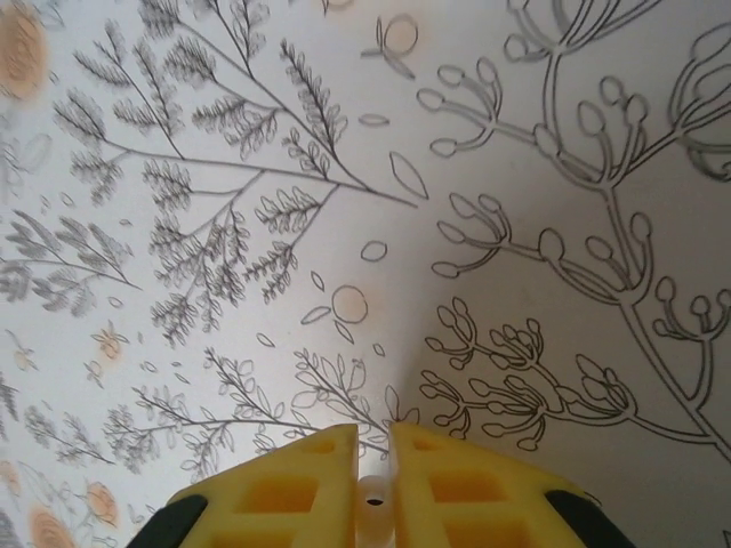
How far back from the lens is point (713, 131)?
6.4 cm
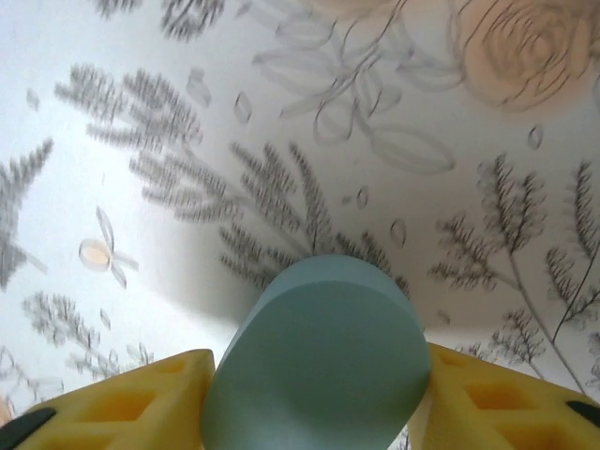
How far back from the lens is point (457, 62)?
7.6 cm
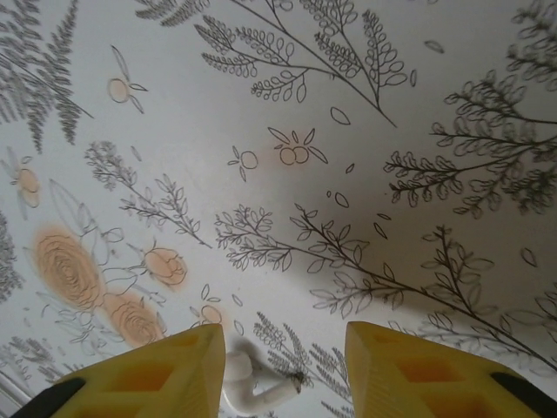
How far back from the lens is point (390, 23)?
8.1 cm
